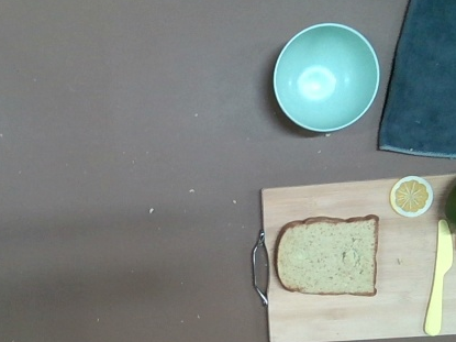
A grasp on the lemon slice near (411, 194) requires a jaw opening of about 2.3 in.
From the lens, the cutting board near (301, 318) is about 24.8 in away.
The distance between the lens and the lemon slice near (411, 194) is 23.3 in.
